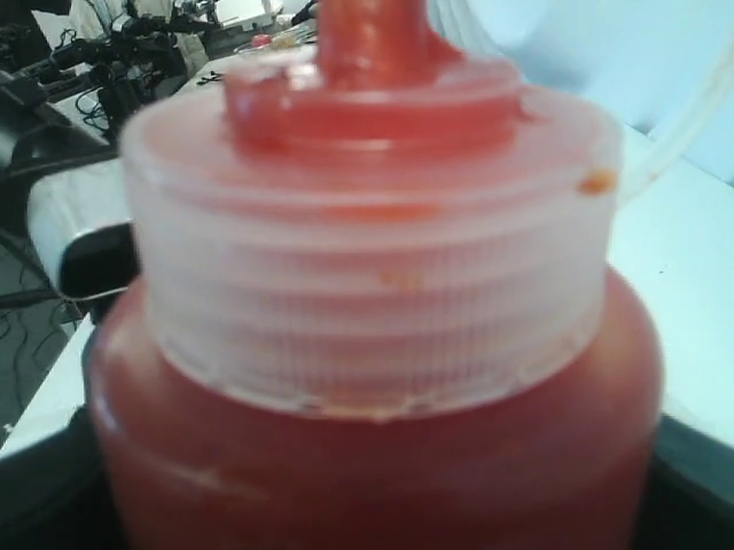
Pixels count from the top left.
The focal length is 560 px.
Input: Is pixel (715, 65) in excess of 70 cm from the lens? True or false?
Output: false
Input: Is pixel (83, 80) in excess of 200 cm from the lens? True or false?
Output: false
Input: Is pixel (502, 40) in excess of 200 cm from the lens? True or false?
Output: false
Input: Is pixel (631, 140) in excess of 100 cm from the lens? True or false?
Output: false
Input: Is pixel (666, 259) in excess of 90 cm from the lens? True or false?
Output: false
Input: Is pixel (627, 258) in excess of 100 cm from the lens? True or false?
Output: false
